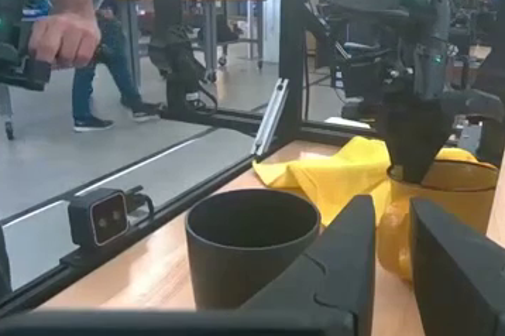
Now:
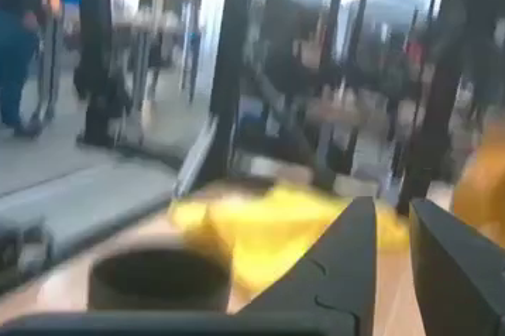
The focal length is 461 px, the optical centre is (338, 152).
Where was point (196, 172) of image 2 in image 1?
[272, 136]
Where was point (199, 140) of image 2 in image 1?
[271, 105]
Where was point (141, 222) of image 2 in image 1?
[229, 183]
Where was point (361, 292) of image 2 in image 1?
on the gripper
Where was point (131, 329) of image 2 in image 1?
on the gripper
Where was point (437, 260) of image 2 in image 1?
on the gripper
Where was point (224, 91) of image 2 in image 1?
[292, 51]
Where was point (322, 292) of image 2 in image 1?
on the gripper
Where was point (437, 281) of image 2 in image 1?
on the gripper
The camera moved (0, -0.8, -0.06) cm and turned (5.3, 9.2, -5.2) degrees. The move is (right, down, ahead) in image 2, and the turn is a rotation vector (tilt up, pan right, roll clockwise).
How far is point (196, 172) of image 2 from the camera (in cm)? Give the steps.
Match in image 1: (272, 136)
Lens distortion: small
Corrected for the turn = (272, 136) rotated by (-5.3, -9.2, 5.2) degrees = (194, 169)
Parallax in y = 169 − 172 = -3 px, too small to triangulate
Estimated depth ≈ 78.3 cm
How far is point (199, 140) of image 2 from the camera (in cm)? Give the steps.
Match in image 1: (271, 105)
Lens distortion: small
Corrected for the turn = (271, 105) rotated by (-5.3, -9.2, 5.2) degrees = (196, 137)
Parallax in x = 196 − 199 = -3 px, too small to triangulate
Estimated depth ≈ 78.7 cm
